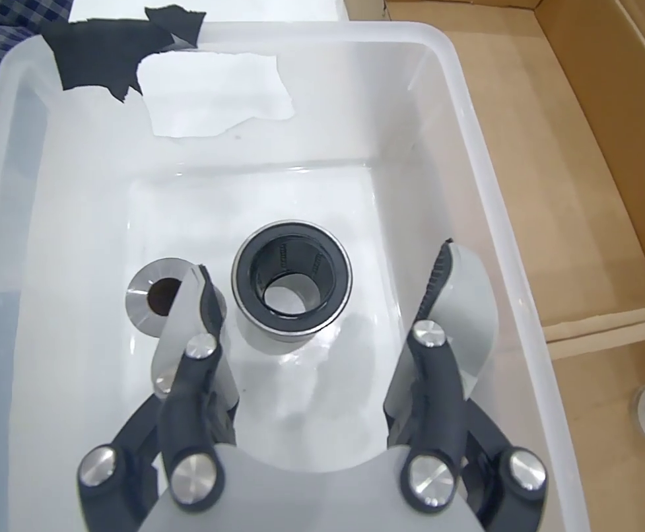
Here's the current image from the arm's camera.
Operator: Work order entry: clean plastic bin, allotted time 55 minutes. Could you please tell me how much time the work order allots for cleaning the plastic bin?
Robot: The work order allots 55 minutes for cleaning the plastic bin.
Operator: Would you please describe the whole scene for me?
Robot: A two-fingered gripper reaches over a whitish plastic bin that holds a dark ring-shaped part with a silver rim and a smaller silver round part with a dark centre. Torn pieces of black and white material are at the far edge of the bin. Brown cardboard can be seen on the right.
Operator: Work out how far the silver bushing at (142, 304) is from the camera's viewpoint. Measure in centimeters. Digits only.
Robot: 14.4
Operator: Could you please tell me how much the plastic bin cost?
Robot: Sorry, the photo can't show that.
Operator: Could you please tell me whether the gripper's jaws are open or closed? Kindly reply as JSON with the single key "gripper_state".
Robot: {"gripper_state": "open"}
